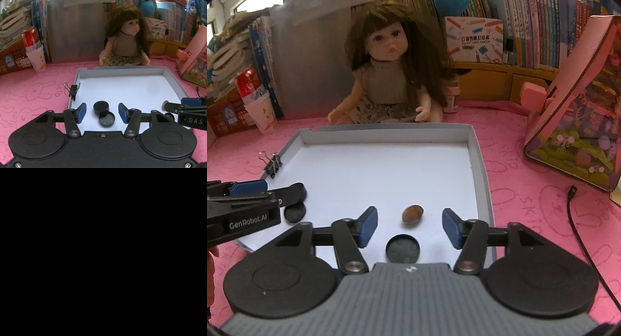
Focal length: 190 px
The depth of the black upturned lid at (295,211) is 21.1 centimetres.
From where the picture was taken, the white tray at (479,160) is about 22.7 centimetres away.
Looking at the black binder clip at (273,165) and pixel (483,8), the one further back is pixel (483,8).
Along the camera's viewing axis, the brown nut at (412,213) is 19.7 centimetres out.
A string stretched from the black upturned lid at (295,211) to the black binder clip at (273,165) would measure 9.5 centimetres.
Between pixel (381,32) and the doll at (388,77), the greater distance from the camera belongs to the doll at (388,77).
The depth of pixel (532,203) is 20.4 centimetres.
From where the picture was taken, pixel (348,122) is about 33.6 centimetres away.
